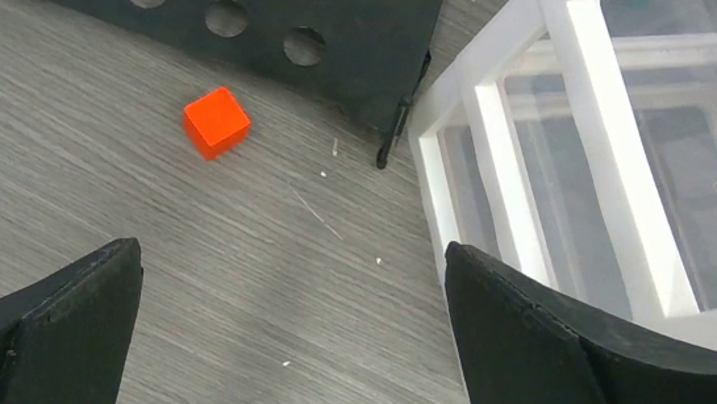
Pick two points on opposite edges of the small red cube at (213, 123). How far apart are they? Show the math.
Physical span ≈ 3.0 cm
Opposite edges: (190, 138), (241, 108)
Span in pixels = √((241 − 190)² + (138 − 108)²) = 59 px
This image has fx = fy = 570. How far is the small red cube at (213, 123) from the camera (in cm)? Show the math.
Depth = focal length × physical span ÷ span in pixels = 570 × 3.0 ÷ 59 = 29.0 cm
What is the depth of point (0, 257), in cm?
26.7
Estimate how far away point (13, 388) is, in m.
0.084
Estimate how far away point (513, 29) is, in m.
0.228
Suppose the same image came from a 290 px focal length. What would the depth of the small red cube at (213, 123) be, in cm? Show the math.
Depth = focal length × physical span ÷ span in pixels = 290 × 3.0 ÷ 59 = 14.7 cm
